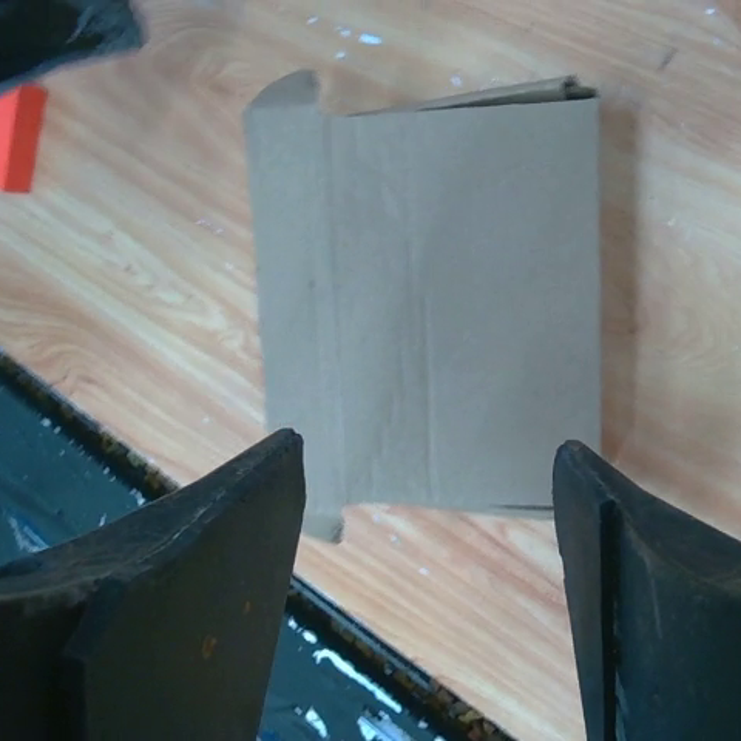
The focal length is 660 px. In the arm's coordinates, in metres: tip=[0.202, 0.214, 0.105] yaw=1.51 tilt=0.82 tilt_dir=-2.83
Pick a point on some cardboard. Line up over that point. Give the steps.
Cardboard: pixel (425, 204)
Going straight down, the gripper lands at: (512, 400)
Offset right in the image ≈ -0.025 m
Offset up in the image ≈ 0.061 m
Image right, in the arm's axes = (cos(yaw), sin(yaw)) = (cos(1.51), sin(1.51)) = (0.061, 0.998)
Image up, in the arm's axes = (-sin(yaw), cos(yaw)) = (-0.998, 0.061)
Move = offset right · image right + offset up · image up = -0.025 · (0.061, 0.998) + 0.061 · (-0.998, 0.061) = (-0.062, -0.021) m
Target = tip + move = (0.202, 0.214) + (-0.062, -0.021) = (0.140, 0.193) m
Distance to move = √((-0.062)² + (-0.021)²) = 0.065 m
Lined up before the move (within 0.02 m)? 0.065 ≥ 0.02, so no
